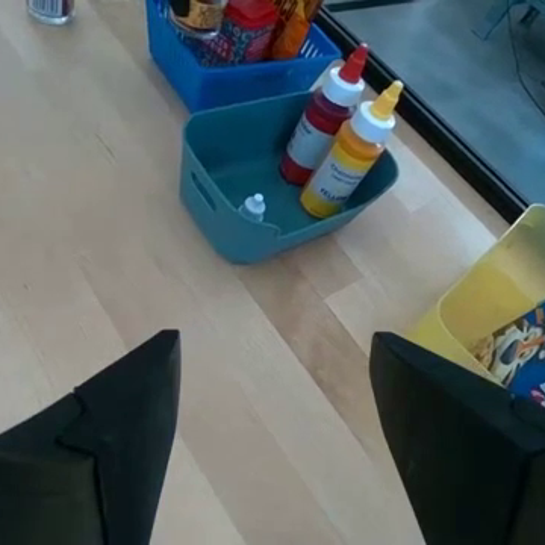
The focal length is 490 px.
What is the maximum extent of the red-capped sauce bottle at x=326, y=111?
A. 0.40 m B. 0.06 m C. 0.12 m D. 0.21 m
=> C
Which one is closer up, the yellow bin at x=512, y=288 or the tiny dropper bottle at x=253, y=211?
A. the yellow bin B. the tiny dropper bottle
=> B
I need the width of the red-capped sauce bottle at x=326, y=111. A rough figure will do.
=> 0.03 m
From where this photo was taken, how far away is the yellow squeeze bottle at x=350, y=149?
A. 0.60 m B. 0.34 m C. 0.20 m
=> B
